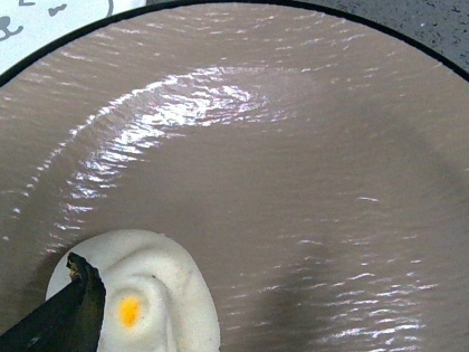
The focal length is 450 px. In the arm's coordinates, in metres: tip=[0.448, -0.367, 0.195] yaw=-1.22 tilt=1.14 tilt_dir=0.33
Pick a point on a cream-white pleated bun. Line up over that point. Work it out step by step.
Cream-white pleated bun: pixel (159, 344)
Going straight down, the gripper lands at: (264, 348)
Error right in the picture ≈ -0.030 m
Error up in the picture ≈ -0.007 m
Picture right, in the arm's axes = (cos(yaw), sin(yaw)) = (cos(-1.22), sin(-1.22)) = (0.344, -0.939)
Picture up, in the arm's axes = (-sin(yaw), cos(yaw)) = (0.939, 0.344)
Move = error right × picture right + error up × picture up = -0.030 × (0.344, -0.939) + (-0.007) × (0.939, 0.344) = (-0.017, 0.026) m
New position = tip + move = (0.448, -0.367) + (-0.017, 0.026) = (0.431, -0.341) m
Length of the move = √((-0.017)² + 0.026²) = 0.031 m
Lined up to begin with (within 0.02 m)? 0.031 ≥ 0.02, so no
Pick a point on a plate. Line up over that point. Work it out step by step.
Plate: pixel (340, 177)
Going straight down, the gripper lands at: (264, 348)
Error right in the picture ≈ 0.030 m
Error up in the picture ≈ 0.064 m
Picture right, in the arm's axes = (cos(yaw), sin(yaw)) = (cos(-1.22), sin(-1.22)) = (0.344, -0.939)
Picture up, in the arm's axes = (-sin(yaw), cos(yaw)) = (0.939, 0.344)
Move = error right × picture right + error up × picture up = 0.030 × (0.344, -0.939) + 0.064 × (0.939, 0.344) = (0.070, -0.006) m
New position = tip + move = (0.448, -0.367) + (0.070, -0.006) = (0.518, -0.373) m
Length of the move = √(0.070² + (-0.006)²) = 0.070 m
Lined up to begin with (within 0.02 m)? 0.070 ≥ 0.02, so no
